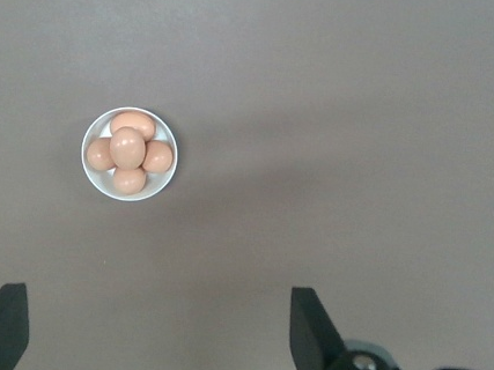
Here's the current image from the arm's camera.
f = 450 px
(1) If a printed copy of the photo were rotated by 180 degrees once, where would the orange-brown egg at 160,156 be, right or left?
Solution: right
(2) Suppose the image were accidentally flipped top-to-bottom. On which side of centre would the orange-brown egg at 160,156 then be, left or right?
Solution: left
